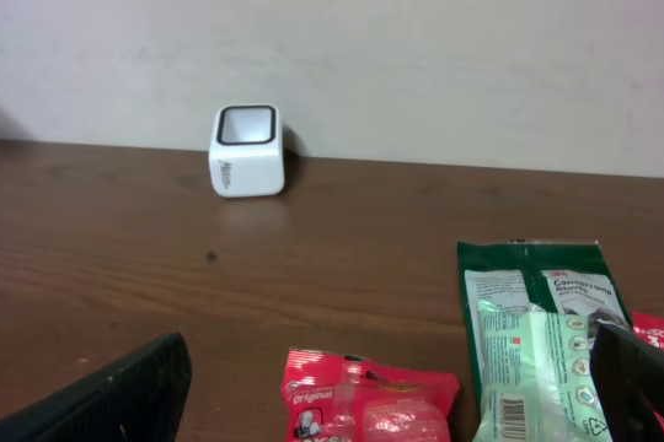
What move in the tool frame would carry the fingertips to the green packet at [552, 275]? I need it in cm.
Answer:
Right by 15 cm / down by 12 cm / forward by 23 cm.
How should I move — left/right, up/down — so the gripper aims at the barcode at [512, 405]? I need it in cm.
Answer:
Right by 8 cm / down by 13 cm.
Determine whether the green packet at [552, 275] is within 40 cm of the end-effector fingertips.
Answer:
Yes.
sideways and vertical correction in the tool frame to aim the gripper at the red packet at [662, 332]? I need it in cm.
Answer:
Right by 19 cm / down by 11 cm.
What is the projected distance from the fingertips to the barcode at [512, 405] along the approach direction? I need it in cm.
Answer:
About 10 cm.
